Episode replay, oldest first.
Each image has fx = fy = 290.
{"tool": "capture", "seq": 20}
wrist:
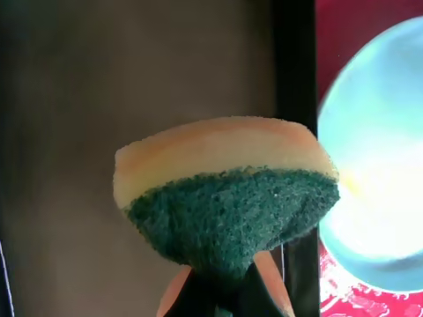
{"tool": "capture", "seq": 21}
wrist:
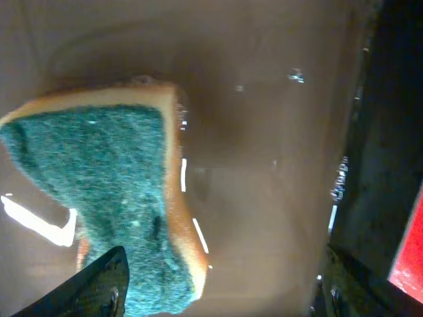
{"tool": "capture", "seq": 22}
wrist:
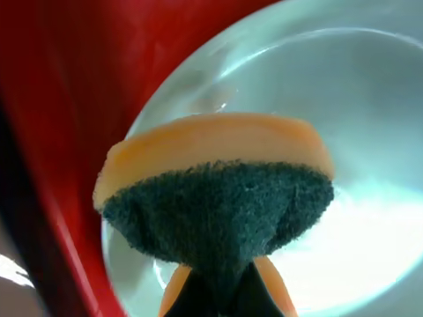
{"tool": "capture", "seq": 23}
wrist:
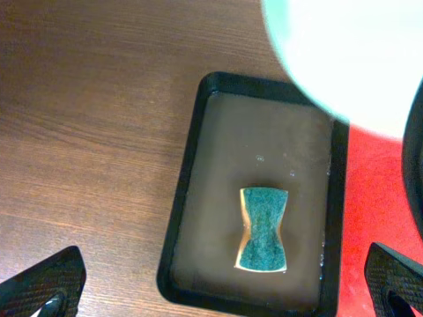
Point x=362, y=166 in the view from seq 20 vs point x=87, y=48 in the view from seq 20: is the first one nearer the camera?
No
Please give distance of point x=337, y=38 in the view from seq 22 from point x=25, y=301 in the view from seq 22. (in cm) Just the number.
17.4
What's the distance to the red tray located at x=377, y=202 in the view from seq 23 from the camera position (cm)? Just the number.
34.5
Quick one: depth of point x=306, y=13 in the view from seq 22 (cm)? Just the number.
10.0
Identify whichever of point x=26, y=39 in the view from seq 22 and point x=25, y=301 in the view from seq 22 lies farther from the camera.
point x=25, y=301 in the view from seq 22
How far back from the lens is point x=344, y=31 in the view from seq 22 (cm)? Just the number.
10.1
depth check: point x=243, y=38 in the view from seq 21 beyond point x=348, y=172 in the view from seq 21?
No
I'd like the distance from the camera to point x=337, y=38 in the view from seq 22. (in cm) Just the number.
10.2
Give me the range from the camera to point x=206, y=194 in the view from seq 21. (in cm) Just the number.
13.4
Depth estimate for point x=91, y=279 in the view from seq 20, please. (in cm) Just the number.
18.8
